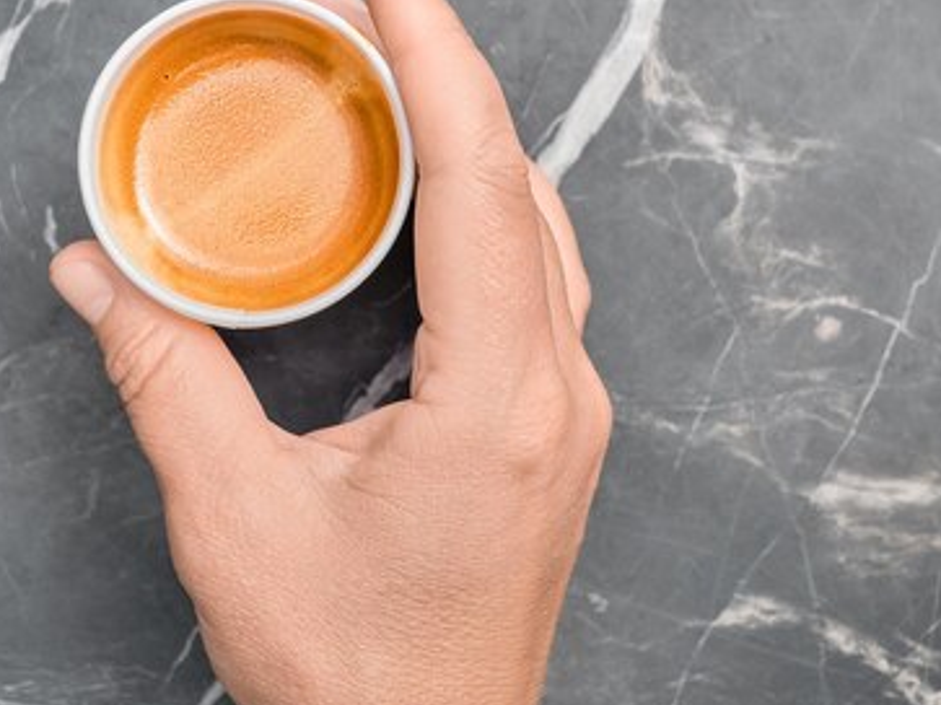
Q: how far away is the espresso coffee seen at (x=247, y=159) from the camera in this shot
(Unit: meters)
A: 0.426 meters
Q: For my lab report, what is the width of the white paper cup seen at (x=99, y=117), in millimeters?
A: 61 millimeters
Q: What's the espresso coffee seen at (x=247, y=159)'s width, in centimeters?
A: 5.7 centimeters
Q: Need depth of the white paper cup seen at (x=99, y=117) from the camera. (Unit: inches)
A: 16.2 inches
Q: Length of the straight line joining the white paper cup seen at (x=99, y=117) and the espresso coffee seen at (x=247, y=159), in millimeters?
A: 31 millimeters
